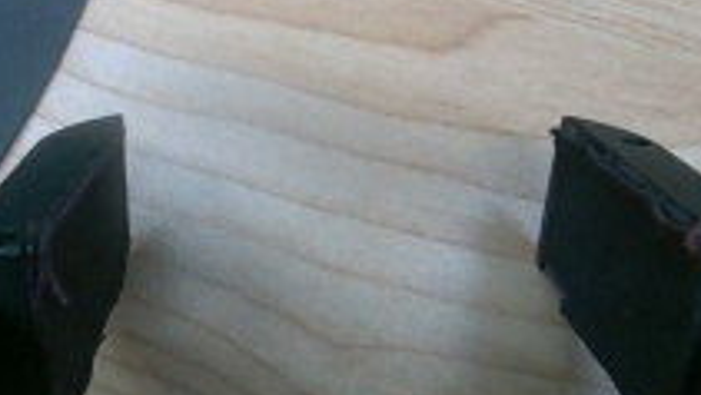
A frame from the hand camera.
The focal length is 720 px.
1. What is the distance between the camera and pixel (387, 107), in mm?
140 mm
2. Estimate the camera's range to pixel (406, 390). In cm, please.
12.6 cm
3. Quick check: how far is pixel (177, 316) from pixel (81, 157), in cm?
5.1 cm
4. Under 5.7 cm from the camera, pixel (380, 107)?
no
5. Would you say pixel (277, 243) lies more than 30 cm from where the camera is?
no
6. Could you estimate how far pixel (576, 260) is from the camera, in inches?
3.8 in
